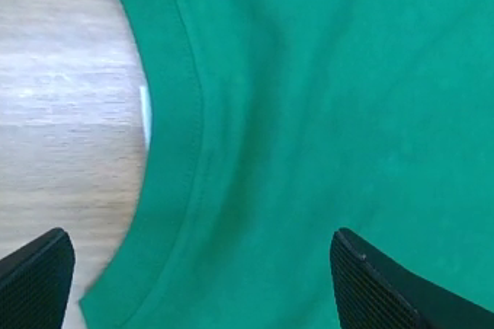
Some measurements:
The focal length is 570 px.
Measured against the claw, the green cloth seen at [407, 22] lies right.
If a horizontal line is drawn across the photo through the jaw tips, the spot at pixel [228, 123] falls above it.
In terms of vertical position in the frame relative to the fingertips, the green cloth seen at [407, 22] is further up.
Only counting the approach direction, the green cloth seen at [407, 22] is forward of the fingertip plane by 117 mm.
